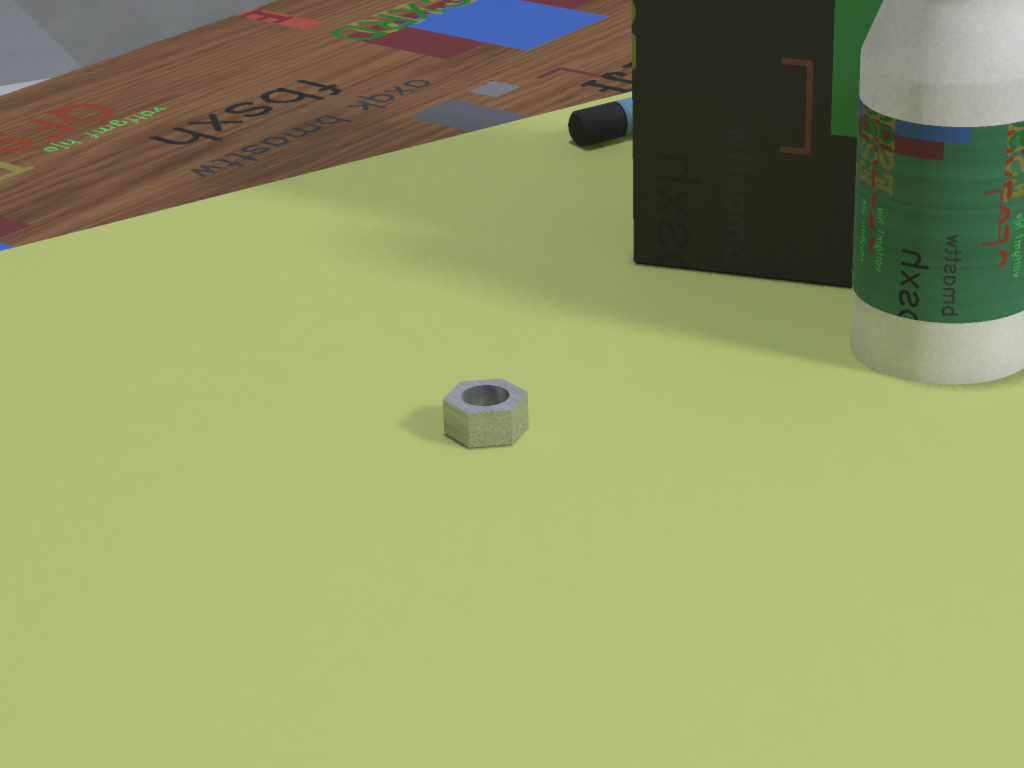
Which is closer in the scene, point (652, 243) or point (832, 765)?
point (832, 765)

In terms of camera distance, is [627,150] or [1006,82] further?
[627,150]

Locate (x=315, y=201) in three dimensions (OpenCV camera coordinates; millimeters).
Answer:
(-54, -50, 617)

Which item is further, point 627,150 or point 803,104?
point 627,150

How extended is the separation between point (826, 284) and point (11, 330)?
20.0 centimetres

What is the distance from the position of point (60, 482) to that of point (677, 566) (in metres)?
0.134

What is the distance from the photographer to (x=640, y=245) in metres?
0.566

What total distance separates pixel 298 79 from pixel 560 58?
86 mm

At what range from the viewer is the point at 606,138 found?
65.0 centimetres

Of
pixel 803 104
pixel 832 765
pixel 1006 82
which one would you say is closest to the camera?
pixel 832 765

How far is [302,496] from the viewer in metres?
0.462

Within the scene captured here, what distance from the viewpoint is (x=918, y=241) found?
48.8 cm

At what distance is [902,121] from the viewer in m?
0.479

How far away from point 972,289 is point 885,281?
0.019 m

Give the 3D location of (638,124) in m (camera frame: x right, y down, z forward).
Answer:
(0.031, -0.064, 0.552)

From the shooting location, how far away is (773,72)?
0.534 m

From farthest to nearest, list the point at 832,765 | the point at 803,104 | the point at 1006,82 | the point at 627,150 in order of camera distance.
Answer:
1. the point at 627,150
2. the point at 803,104
3. the point at 1006,82
4. the point at 832,765

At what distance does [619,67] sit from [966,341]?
25.2 centimetres

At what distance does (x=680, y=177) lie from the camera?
0.554 meters

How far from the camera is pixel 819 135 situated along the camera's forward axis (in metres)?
0.537

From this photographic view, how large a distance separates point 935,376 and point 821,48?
0.085 metres

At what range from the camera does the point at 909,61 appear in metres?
0.474

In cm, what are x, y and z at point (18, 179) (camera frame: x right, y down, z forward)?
(-14.2, -5.9, 64.3)
